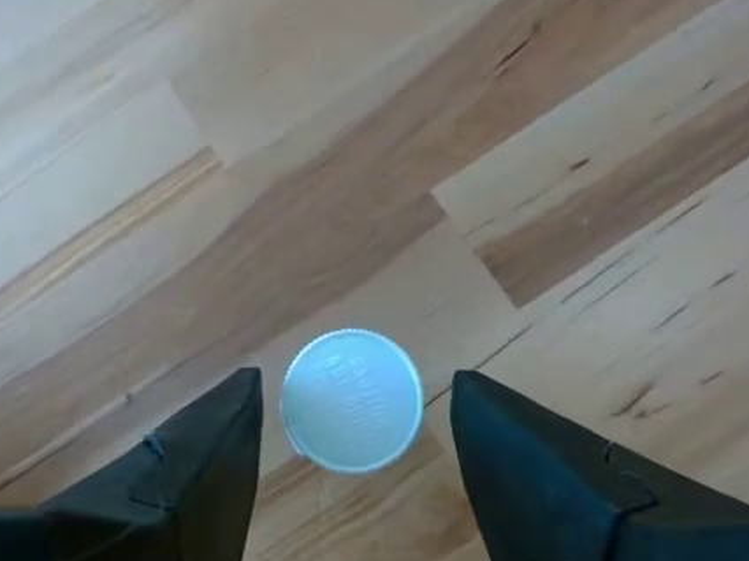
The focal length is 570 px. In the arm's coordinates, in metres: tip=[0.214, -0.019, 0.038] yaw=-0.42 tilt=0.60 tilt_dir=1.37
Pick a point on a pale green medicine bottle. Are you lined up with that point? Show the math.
Pale green medicine bottle: at (350, 400)
Spot straight below the gripper: (367, 397)
Error right in the picture: about -0.003 m
Error up in the picture: about -0.001 m
Picture right, in the arm's axes = (cos(yaw), sin(yaw)) = (cos(-0.42), sin(-0.42)) = (0.913, -0.408)
Picture up, in the arm's axes = (-sin(yaw), cos(yaw)) = (0.408, 0.913)
Move = error right * picture right + error up * picture up = -0.003 * (0.913, -0.408) + (-0.001) * (0.408, 0.913) = (-0.003, 0.000) m
Target = tip + move = (0.214, -0.019) + (-0.003, 0.000) = (0.211, -0.019) m
Distance to move = sqrt((-0.003)^2 + 0.000^2) = 0.003 m
Lined up (within 0.02 m)? 0.003 < 0.02, so yes
